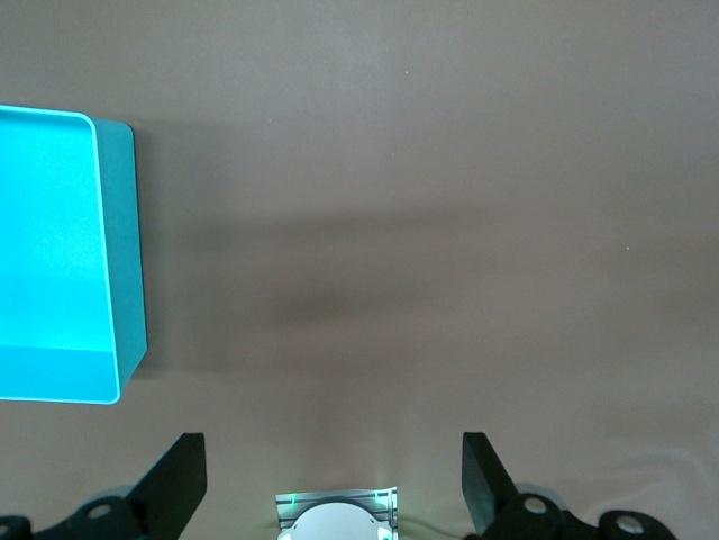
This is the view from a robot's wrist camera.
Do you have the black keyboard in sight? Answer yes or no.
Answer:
No.
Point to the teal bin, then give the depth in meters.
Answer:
(x=127, y=246), 0.502 m
